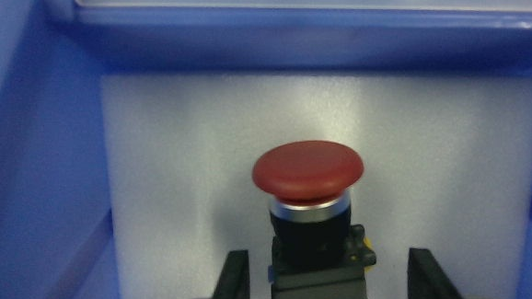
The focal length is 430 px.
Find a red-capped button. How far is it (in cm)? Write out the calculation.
Location: (306, 172)
Endpoints: (252, 172), (362, 172)
Apparent span = 362 - 252 = 110 px
Real span ≈ 3.8 cm
Distance = focal length · real span / apparent span = 430 · 3.8 / 110 = 14.9 cm
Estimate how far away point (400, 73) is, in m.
0.170
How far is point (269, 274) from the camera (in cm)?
15.7
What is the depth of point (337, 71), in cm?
16.7
